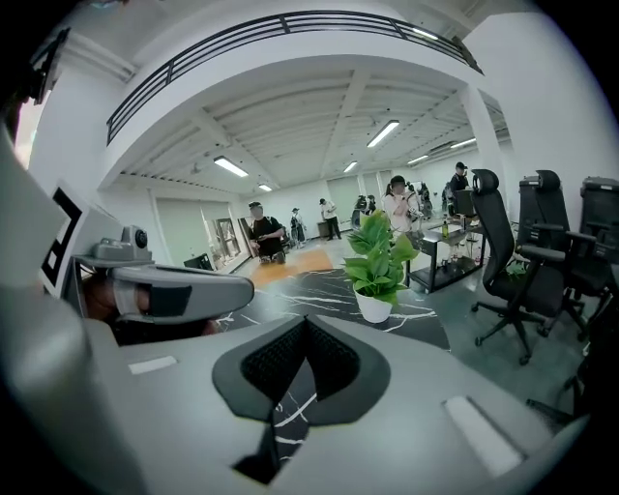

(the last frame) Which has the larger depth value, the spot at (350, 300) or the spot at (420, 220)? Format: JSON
{"value": "spot at (420, 220)"}
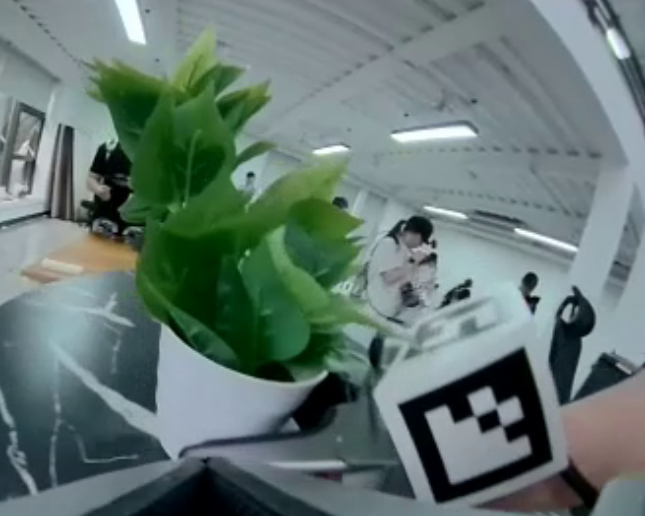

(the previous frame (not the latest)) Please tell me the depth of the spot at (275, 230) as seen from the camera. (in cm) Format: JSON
{"value_cm": 224}
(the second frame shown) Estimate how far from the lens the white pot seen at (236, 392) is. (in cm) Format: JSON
{"value_cm": 13}
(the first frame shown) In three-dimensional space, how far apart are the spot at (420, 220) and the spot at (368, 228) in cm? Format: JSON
{"value_cm": 180}
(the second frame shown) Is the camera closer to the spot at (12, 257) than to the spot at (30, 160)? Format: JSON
{"value": true}
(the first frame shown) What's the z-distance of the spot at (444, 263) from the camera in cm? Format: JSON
{"value_cm": 146}
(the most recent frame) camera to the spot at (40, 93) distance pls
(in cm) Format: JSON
{"value_cm": 307}
